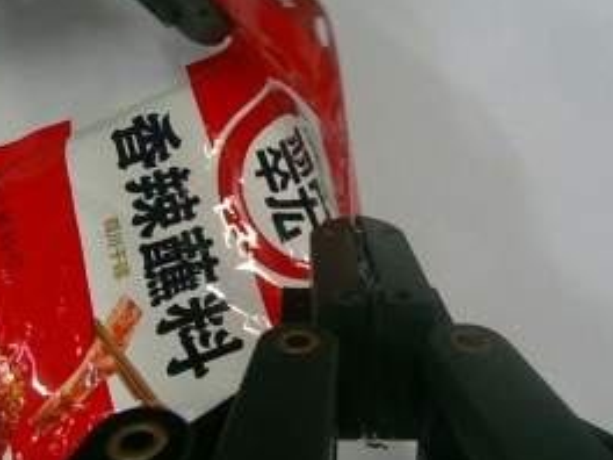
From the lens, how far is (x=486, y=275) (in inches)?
6.49

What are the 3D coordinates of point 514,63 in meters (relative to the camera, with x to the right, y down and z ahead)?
(0.078, -0.063, 0.189)

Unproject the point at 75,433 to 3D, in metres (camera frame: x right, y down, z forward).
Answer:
(-0.076, 0.067, 0.166)

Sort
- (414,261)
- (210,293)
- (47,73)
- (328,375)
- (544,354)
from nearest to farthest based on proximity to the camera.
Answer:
(328,375) → (414,261) → (544,354) → (210,293) → (47,73)

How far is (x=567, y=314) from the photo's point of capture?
6.09 inches

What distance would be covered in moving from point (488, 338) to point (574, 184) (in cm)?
11.7

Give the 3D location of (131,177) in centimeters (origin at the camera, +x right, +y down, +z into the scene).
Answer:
(-7.0, -2.1, 20.1)

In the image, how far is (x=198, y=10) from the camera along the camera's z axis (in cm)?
18.0

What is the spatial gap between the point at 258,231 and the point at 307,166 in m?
0.030

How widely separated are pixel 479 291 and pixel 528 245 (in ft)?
0.074

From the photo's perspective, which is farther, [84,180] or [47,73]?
[47,73]

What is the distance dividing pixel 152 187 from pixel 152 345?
0.205 ft

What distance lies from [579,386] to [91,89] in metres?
0.231

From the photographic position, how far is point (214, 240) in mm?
185

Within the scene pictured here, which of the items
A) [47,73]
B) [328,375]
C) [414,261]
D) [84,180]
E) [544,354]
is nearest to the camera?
[328,375]

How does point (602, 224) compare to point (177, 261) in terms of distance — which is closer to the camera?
point (602, 224)

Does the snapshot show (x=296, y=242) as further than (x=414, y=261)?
Yes

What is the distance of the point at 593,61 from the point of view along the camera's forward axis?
0.181m

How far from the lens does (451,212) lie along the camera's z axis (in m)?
0.175

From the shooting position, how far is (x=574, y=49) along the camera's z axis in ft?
0.607

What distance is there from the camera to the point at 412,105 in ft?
0.635

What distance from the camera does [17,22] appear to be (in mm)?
268

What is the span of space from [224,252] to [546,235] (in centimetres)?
11.0
